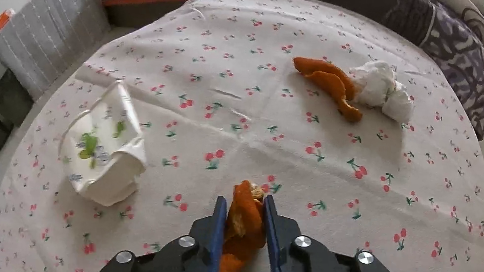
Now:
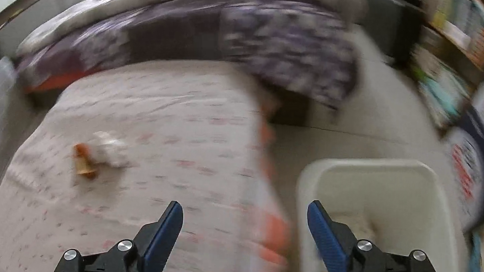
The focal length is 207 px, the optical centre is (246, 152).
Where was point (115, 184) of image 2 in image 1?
[399, 144]
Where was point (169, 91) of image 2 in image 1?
[406, 57]
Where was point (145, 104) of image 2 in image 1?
[390, 57]
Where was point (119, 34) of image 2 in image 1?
out of view
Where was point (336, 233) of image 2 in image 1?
on the gripper
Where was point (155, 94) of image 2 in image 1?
[394, 52]
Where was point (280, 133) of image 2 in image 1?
hidden
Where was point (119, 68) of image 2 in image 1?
out of view
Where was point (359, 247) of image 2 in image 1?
on the gripper
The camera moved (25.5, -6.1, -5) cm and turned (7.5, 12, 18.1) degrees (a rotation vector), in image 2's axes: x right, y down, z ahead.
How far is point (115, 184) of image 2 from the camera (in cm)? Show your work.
Same point in image 1: (399, 144)
Lens distortion: too large to triangulate
Estimated depth ≈ 21.7 cm
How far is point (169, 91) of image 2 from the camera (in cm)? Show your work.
Same point in image 1: (406, 57)
Lens distortion: too large to triangulate
Estimated depth ≈ 30.9 cm
